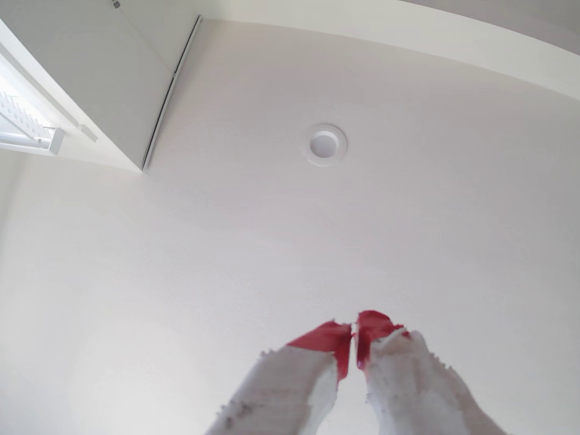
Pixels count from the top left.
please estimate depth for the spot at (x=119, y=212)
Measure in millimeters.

The camera is 1133 millimeters from the spot at (x=119, y=212).

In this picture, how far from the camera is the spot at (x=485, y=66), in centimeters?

About 109 centimeters from the camera.

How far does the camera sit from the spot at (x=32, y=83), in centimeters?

77 centimeters, roughly.

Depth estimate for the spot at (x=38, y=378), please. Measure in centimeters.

That's 108 centimeters.

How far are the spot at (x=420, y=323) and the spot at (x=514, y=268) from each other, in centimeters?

25 centimeters

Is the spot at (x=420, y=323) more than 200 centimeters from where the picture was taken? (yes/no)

No

